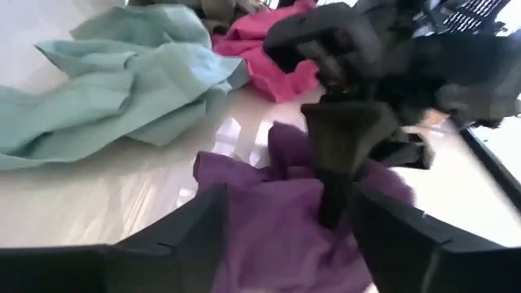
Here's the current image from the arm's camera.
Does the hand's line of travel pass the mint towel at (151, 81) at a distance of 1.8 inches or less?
No
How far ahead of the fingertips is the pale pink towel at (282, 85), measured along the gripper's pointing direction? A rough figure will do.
26 centimeters
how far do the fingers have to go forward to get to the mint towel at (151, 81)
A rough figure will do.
13 centimeters
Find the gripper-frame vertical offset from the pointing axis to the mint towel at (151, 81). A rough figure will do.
3 centimeters up
